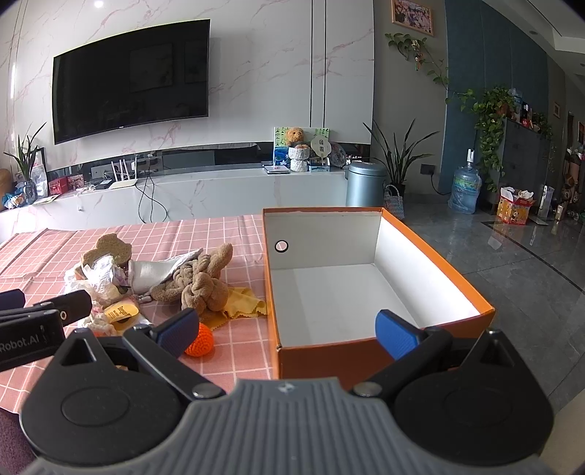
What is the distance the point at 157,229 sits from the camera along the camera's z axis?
628 millimetres

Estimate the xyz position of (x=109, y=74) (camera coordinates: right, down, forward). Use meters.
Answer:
(-1.145, -1.091, 1.201)

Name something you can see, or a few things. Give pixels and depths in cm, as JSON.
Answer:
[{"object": "yellow cloth", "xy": [245, 303], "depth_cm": 37.5}]

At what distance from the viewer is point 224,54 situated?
1412 mm

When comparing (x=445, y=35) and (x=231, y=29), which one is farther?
(x=445, y=35)

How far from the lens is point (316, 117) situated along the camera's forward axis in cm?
172.4

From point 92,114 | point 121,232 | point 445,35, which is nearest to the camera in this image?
point 121,232

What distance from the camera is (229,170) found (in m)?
1.733

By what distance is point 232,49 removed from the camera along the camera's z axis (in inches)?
55.21

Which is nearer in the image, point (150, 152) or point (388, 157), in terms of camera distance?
point (150, 152)

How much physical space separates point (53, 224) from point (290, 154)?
172.5cm

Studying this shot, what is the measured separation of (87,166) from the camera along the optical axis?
1518 millimetres

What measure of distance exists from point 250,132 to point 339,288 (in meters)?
1.541

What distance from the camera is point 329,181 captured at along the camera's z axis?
5.559 ft

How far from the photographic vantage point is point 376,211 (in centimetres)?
44.8

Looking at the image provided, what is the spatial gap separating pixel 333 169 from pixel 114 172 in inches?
59.03

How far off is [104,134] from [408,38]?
2.359m

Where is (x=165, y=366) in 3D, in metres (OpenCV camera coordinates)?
(-0.038, 0.037, 0.071)
